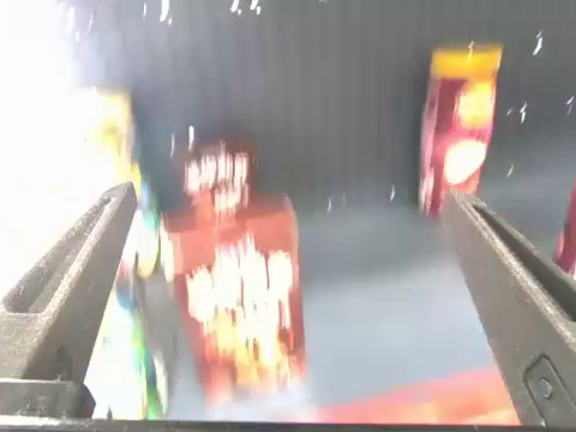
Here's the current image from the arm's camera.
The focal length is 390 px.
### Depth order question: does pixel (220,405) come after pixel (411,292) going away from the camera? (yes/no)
No.

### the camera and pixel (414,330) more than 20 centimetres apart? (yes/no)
Yes.

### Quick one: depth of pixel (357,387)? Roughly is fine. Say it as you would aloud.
Thirty-two centimetres.

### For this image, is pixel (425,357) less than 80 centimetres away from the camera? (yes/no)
Yes.

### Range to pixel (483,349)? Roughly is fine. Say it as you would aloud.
Thirty-four centimetres.

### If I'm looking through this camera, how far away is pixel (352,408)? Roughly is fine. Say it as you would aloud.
Thirty centimetres.

